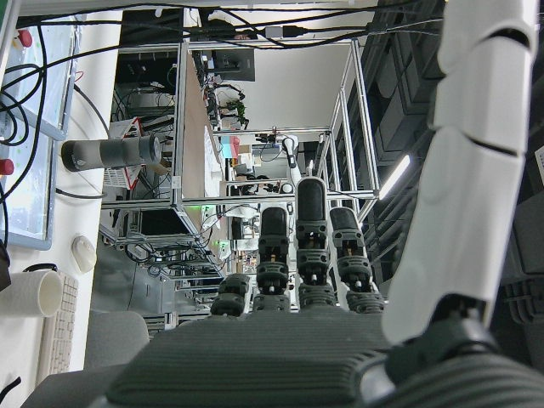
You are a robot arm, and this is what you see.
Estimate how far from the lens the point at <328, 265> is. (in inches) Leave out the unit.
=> 8
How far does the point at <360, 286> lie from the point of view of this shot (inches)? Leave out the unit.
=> 8
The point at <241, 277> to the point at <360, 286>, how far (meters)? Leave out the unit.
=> 0.07
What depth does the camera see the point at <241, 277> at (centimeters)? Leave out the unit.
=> 22
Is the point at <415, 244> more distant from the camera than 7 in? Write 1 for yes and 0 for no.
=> 0
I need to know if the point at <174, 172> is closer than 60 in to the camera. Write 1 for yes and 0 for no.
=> 0
